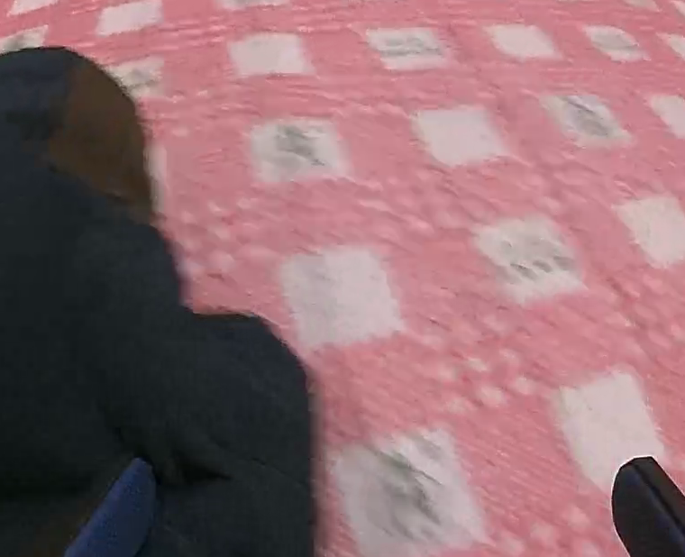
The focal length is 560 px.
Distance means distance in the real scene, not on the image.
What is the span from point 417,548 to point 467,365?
0.073 meters

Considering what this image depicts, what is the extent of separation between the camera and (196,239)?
230 mm

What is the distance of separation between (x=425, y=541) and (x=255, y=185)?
16.7 centimetres

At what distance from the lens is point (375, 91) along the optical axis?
0.292 m

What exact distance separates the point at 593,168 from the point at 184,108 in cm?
22.2

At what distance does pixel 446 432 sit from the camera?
192 millimetres

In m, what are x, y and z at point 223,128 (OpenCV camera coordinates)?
(-0.061, -0.076, 0.268)

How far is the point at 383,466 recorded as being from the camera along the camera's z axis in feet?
0.600

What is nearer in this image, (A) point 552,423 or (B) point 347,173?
(A) point 552,423

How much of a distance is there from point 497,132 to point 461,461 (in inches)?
7.01

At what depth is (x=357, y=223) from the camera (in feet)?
0.788

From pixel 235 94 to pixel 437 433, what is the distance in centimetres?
20.3

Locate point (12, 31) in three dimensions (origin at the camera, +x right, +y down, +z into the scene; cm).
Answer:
(-24.5, -18.1, 32.0)

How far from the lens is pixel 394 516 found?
0.173 meters

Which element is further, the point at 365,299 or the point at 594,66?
the point at 594,66

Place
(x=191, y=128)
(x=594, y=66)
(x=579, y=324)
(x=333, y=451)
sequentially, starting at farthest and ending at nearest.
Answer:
(x=594, y=66) > (x=191, y=128) > (x=579, y=324) > (x=333, y=451)

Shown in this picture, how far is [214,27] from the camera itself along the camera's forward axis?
0.319 meters

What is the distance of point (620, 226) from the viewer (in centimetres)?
25.2

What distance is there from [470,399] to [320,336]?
0.202ft

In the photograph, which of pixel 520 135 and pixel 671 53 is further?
pixel 671 53

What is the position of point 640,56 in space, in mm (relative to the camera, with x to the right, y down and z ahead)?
(223, -174, 352)

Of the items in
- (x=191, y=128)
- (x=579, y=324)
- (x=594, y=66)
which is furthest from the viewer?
(x=594, y=66)

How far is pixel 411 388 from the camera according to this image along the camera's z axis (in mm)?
200
